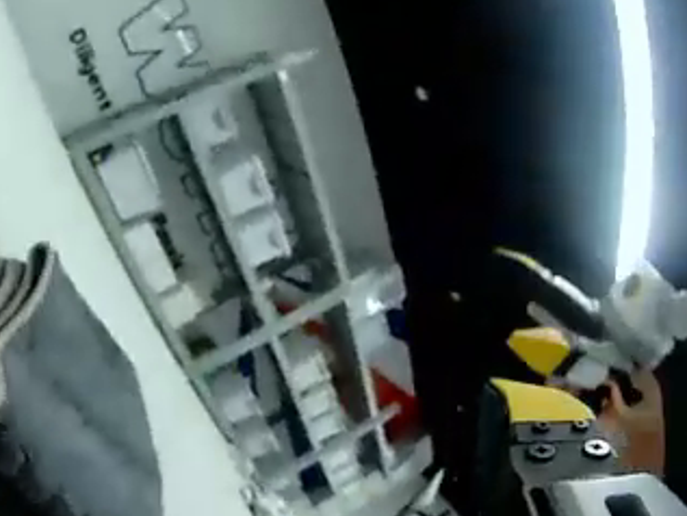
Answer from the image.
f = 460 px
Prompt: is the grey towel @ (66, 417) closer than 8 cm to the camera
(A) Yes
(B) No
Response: B

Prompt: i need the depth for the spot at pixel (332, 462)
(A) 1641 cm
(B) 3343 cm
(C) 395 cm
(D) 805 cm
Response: C

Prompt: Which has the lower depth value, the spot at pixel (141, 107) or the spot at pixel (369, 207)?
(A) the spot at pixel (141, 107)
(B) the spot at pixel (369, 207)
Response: A

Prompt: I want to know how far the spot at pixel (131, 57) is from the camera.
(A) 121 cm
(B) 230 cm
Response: B

